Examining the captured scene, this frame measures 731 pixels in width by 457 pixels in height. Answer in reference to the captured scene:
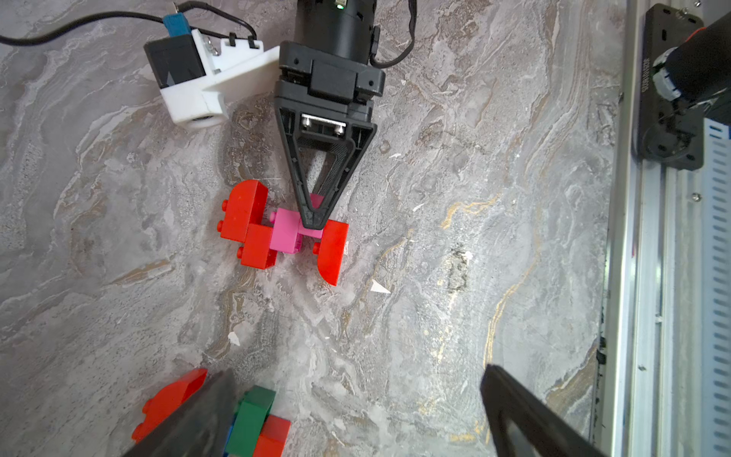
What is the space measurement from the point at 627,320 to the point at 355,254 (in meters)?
0.276

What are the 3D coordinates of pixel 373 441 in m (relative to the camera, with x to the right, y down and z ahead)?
(0.013, 0.163, 0.214)

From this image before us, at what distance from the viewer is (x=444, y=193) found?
0.257 metres

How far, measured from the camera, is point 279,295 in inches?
8.89

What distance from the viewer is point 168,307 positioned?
216 millimetres

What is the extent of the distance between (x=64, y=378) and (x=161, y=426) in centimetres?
23.2

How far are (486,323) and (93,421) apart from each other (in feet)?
1.089

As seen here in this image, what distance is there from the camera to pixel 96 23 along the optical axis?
253 mm

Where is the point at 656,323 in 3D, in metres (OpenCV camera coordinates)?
(0.299, 0.084, 0.256)

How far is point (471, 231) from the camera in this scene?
0.253 meters

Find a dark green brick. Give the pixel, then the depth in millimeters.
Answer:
(254, 414), 181 millimeters

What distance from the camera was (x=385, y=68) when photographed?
275 mm

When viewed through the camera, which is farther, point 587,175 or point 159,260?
point 587,175

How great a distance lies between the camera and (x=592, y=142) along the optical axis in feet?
0.936

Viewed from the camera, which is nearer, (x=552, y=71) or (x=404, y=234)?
(x=404, y=234)

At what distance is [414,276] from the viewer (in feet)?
0.788

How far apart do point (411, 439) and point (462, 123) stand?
28.6 cm

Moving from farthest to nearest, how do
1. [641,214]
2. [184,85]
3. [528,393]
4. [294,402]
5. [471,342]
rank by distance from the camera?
[641,214] > [471,342] > [294,402] > [184,85] > [528,393]
